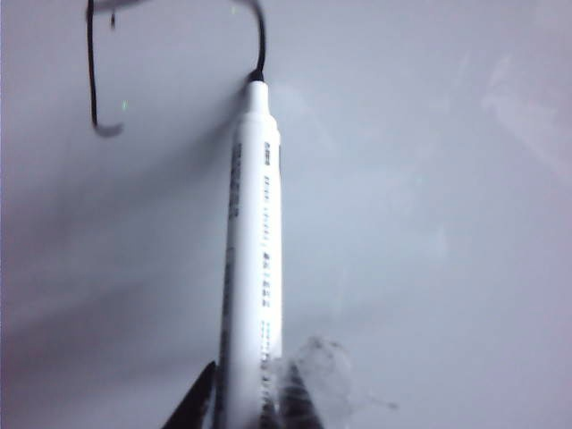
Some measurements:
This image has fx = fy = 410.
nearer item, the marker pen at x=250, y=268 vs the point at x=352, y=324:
marker pen at x=250, y=268
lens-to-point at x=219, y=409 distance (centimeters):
8
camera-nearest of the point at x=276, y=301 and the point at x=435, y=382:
point at x=276, y=301
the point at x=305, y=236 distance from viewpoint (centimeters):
17
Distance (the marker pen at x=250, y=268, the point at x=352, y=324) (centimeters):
10
